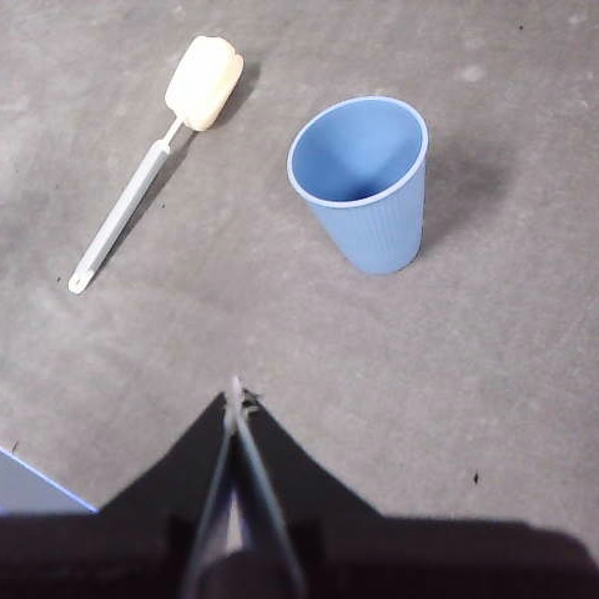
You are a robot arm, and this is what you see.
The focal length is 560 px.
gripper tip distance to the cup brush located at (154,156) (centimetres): 43
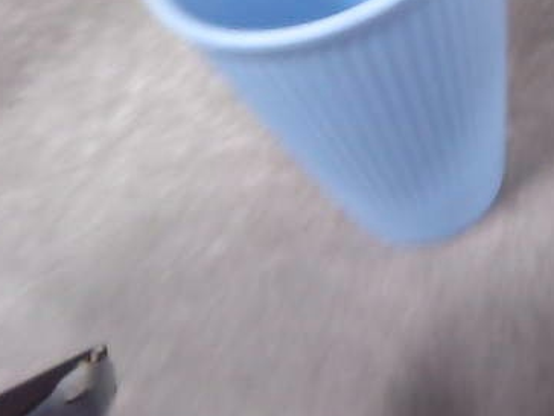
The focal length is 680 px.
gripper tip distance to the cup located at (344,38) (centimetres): 6
